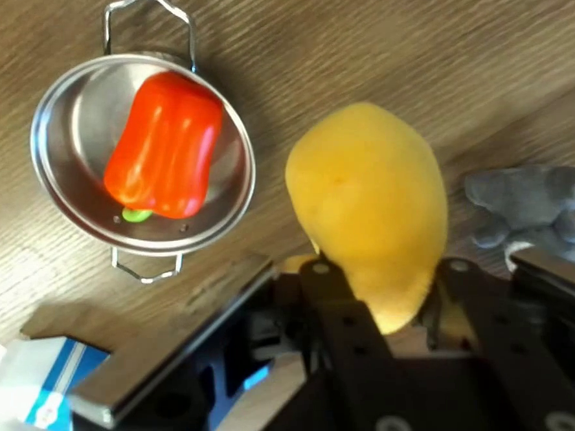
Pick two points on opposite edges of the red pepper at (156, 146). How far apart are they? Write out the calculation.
Physical span ~ 3.9 cm
Endpoints: (119, 138), (211, 159)
Span in pixels = sqrt((211 - 119)**2 + (159 - 138)**2) = 94 px
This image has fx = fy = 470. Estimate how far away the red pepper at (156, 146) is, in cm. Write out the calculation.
Depth = focal length * physical span / span in pixels = 470 * 3.9 / 94 = 19.5 cm
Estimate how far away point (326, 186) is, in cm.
14.3
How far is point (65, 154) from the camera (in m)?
0.228
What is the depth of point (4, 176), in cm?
25.1
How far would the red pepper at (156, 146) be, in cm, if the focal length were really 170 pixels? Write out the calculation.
Depth = focal length * physical span / span in pixels = 170 * 3.9 / 94 = 7.1 cm
